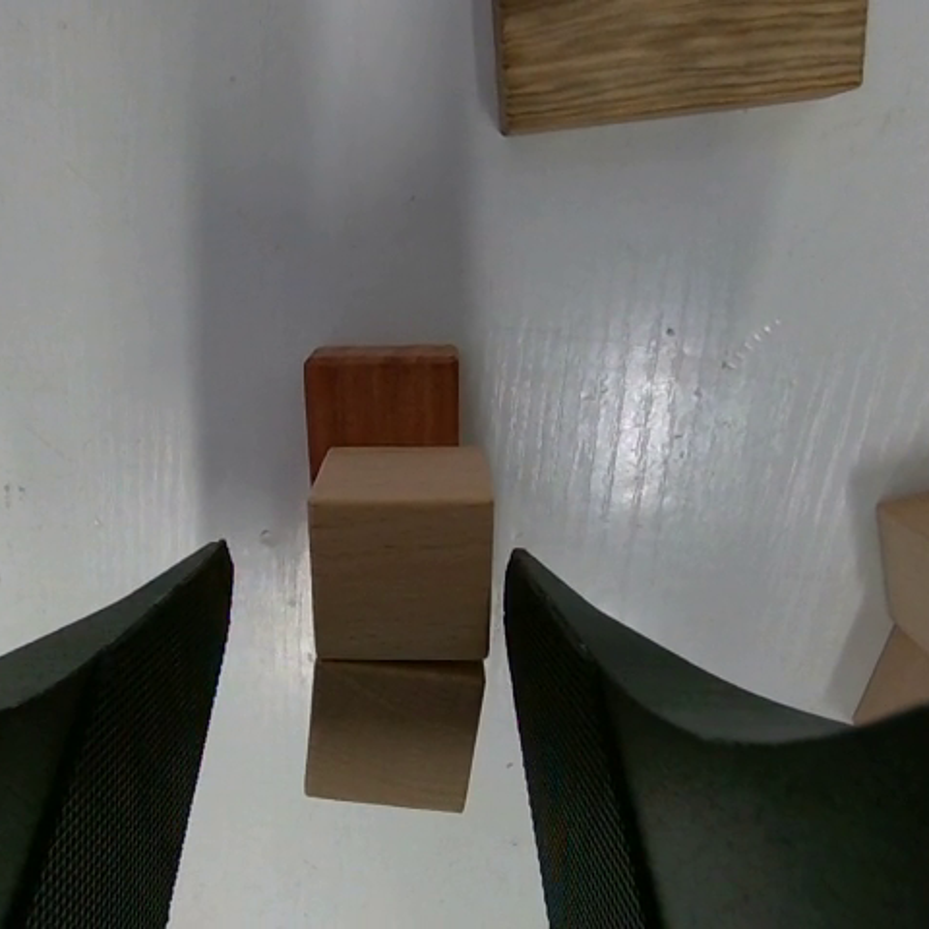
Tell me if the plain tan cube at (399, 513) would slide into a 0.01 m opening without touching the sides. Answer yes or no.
No.
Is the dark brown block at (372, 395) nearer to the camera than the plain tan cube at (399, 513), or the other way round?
plain tan cube
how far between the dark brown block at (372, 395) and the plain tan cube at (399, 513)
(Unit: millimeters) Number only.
34
